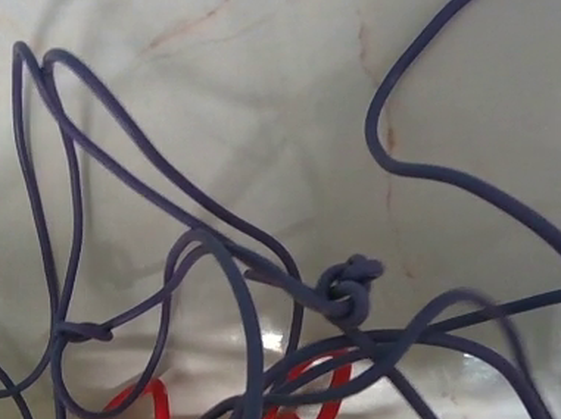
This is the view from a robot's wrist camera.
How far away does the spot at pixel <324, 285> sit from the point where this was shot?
Looks like 10.4 cm.
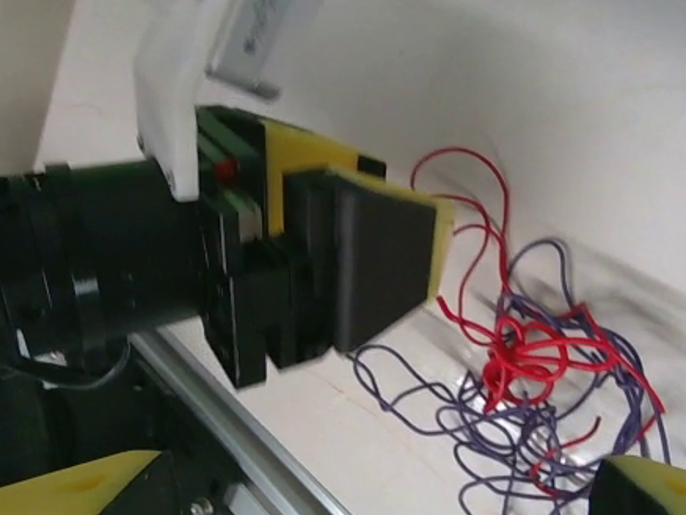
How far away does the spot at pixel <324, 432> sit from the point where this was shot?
Looks like 33.8 cm.
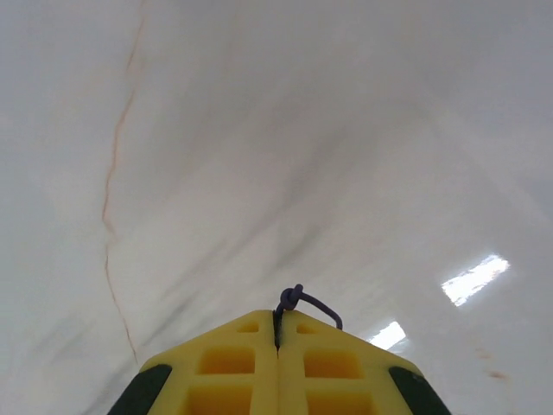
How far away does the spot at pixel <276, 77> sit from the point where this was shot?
Looks like 14.3 cm.
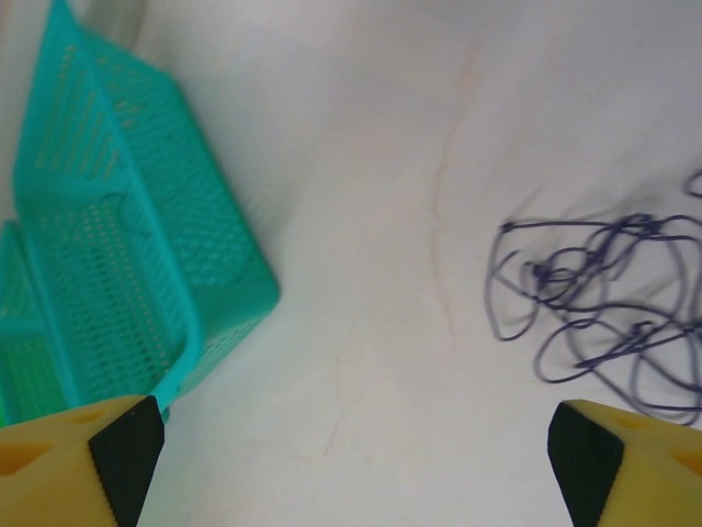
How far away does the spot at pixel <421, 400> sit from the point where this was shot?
Looks like 28.5 cm.
